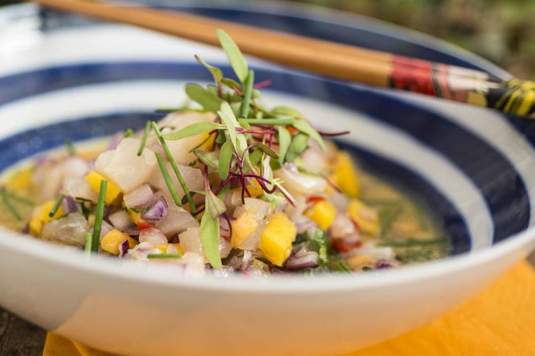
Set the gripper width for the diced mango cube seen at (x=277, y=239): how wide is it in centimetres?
1.0 cm.
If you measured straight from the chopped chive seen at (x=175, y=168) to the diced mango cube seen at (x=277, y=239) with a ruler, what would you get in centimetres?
3.9 cm.
